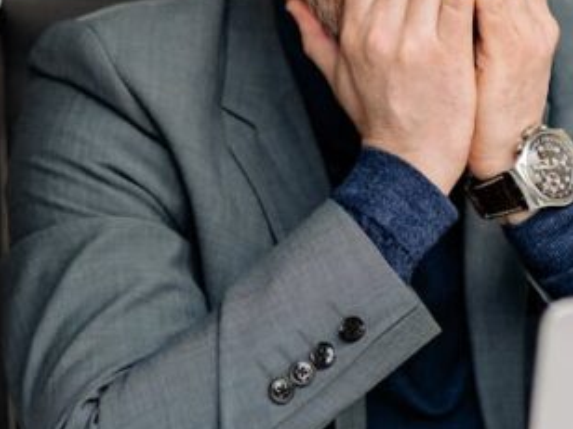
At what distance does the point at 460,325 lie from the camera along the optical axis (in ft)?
5.86

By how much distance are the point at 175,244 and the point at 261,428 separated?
0.27 meters

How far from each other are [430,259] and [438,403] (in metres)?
0.13

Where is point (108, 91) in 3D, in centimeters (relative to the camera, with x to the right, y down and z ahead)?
(-15, -10, 177)

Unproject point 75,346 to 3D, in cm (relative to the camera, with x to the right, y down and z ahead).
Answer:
(-15, 10, 154)

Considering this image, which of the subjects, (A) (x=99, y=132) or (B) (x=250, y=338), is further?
(A) (x=99, y=132)

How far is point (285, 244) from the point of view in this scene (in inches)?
59.6

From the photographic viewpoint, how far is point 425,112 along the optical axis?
1.64 m

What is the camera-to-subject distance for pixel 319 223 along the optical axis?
1.51 metres

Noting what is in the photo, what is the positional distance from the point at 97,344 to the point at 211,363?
0.11m

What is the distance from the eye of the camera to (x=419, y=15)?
1.68 metres

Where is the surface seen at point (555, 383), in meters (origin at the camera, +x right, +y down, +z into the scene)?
(0.12, 0.07, 0.91)

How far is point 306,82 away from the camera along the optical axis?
6.15 ft

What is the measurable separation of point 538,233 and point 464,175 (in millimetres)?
115

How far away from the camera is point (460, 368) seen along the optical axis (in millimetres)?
1775

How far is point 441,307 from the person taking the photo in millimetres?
1789

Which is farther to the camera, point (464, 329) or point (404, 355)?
point (464, 329)

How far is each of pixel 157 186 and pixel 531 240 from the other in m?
0.31

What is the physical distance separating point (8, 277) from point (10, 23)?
0.36 meters

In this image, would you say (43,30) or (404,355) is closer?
(404,355)

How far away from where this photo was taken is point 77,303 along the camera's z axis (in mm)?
1580
